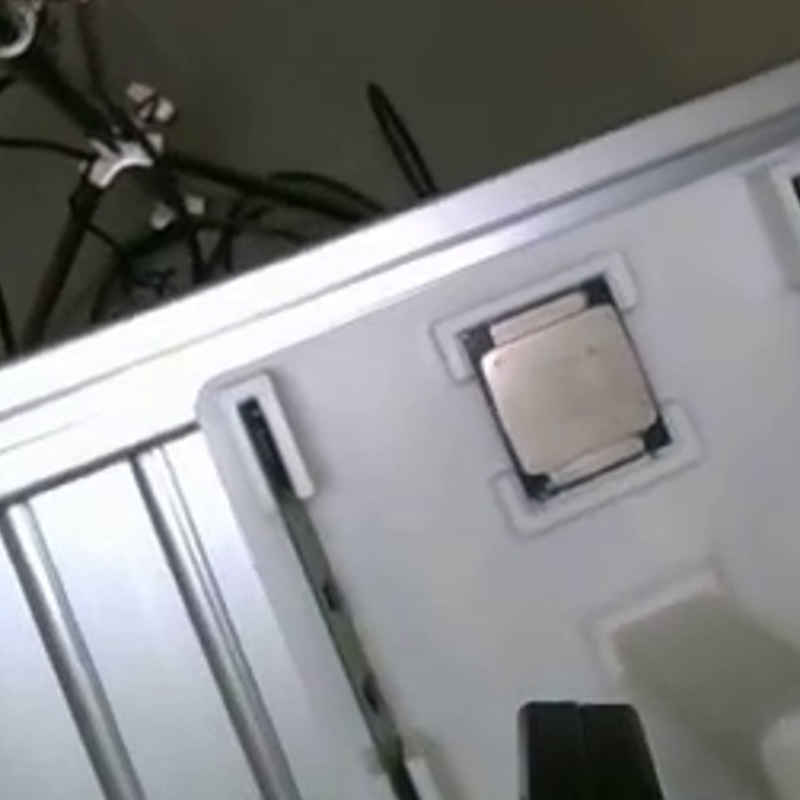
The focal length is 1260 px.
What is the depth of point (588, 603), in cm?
35.7
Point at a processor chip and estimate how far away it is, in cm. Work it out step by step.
Location: (559, 368)
Endpoints: (533, 307), (601, 472)
Size in the image = √((601 − 533)² + (472 − 307)²) = 178 px
Real size ≈ 5.0 cm
Depth = focal length × real size ÷ size in the image = 1260 × 5.0 ÷ 178 = 35.4 cm
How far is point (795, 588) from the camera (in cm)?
36.5
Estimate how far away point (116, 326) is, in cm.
35.7
